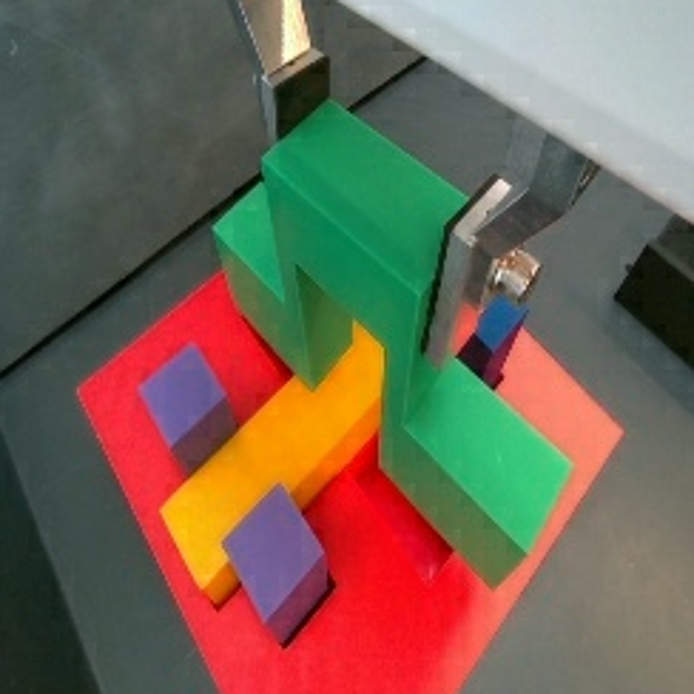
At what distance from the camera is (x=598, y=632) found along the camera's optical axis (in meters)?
0.262

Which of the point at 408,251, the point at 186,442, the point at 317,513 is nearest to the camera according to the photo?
the point at 408,251

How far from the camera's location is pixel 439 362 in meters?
0.135

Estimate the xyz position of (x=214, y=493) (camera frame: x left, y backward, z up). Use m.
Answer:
(0.063, -0.211, -0.053)

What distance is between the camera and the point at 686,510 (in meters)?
0.293

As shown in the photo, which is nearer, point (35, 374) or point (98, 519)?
point (98, 519)

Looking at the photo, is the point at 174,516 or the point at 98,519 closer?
the point at 174,516

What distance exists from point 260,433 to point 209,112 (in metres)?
0.252

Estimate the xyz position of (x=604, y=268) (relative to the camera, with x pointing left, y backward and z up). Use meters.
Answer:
(-0.217, -0.377, 0.049)

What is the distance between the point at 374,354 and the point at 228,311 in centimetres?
10.3

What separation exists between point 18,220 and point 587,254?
1.480 feet

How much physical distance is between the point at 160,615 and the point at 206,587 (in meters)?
0.091

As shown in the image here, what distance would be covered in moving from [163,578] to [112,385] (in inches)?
3.72

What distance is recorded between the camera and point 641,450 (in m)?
0.310

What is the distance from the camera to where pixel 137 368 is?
0.269 meters

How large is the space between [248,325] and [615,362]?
0.273 metres

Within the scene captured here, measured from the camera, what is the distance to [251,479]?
0.214m

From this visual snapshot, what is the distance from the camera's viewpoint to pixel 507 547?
0.153 m

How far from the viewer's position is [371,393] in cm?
23.4

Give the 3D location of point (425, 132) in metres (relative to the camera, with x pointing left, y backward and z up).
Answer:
(-0.078, -0.446, 0.161)

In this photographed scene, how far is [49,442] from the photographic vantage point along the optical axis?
306 millimetres

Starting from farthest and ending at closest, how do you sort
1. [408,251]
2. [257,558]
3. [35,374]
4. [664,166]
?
[35,374] > [257,558] > [408,251] > [664,166]

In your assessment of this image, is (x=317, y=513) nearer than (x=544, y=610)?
Yes
